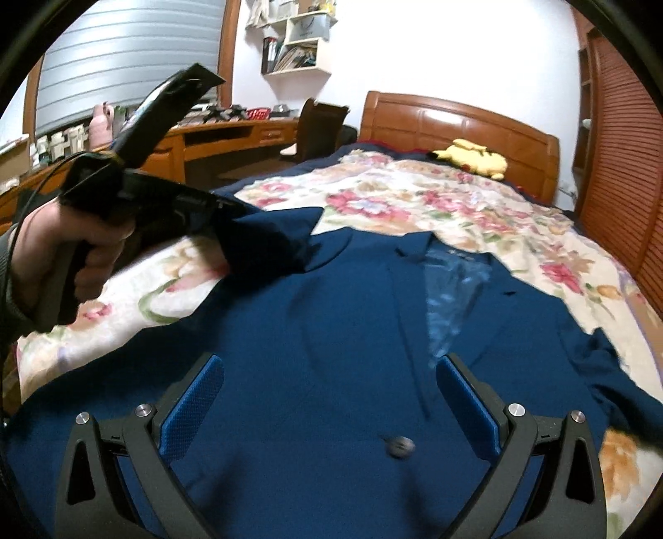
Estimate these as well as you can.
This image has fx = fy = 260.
Tell me how far into the scene the point at (341, 63) sits, measured from the camera. I need it in cm.
It's 146.8 centimetres away.
Is the distance from the camera to the point at (311, 123) smaller than the distance from the camera to the point at (199, 253)? Return a boolean.
false
Find the depth of the point at (146, 400). I need it in cm.
14.8 centimetres.
In terms of depth, which comes first from the camera: the point at (357, 166) or the point at (381, 288)?
The nearer one is the point at (381, 288).
The point at (379, 249) is how far from the camera? I need it in cm.
Close to 39.3 centimetres.
